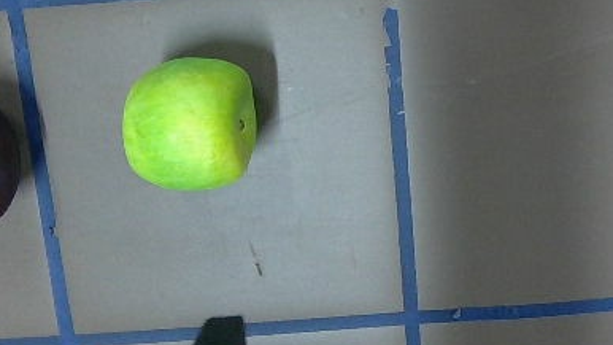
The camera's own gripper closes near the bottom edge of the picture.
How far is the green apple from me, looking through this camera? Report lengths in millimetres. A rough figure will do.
413
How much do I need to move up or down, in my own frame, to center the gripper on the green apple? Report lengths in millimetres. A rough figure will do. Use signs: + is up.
3
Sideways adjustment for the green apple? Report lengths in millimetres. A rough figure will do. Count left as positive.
138
